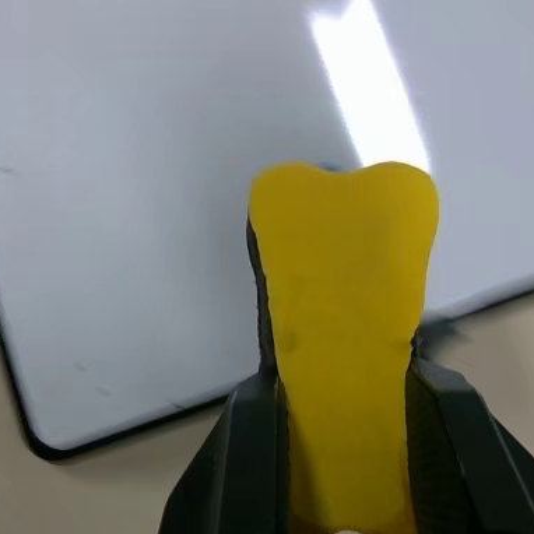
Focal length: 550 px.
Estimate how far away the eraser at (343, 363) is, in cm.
9.4
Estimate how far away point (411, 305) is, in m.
0.093
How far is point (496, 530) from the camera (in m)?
0.062
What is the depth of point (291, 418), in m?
0.090
